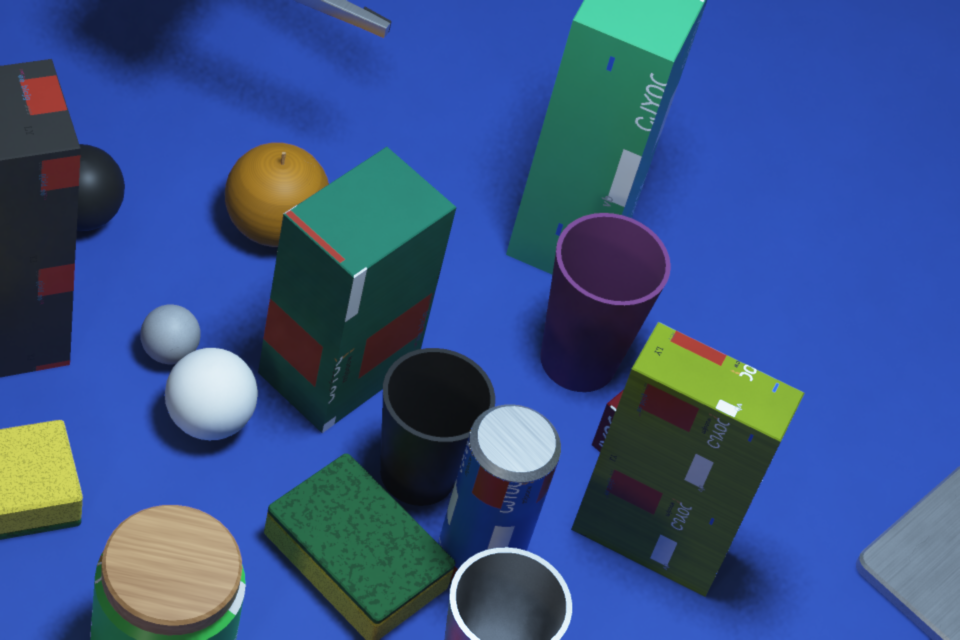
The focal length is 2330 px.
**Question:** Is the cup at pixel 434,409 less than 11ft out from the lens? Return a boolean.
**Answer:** True

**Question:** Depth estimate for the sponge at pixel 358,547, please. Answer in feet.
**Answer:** 4.5ft.

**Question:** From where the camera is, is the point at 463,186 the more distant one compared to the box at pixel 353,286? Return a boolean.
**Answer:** True

